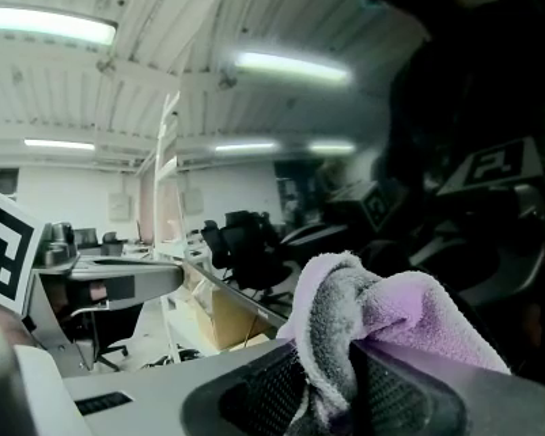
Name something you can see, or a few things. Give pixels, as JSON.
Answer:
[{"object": "purple cloth", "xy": [400, 309]}, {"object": "glossy TV screen", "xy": [528, 91]}, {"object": "marker cube", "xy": [6, 250]}]

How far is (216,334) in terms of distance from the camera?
2.636ft

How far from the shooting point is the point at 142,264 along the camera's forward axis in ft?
0.659

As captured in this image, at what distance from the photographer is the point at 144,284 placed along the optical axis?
7.25 inches

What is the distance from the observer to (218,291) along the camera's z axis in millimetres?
820

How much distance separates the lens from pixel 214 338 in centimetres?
82.4
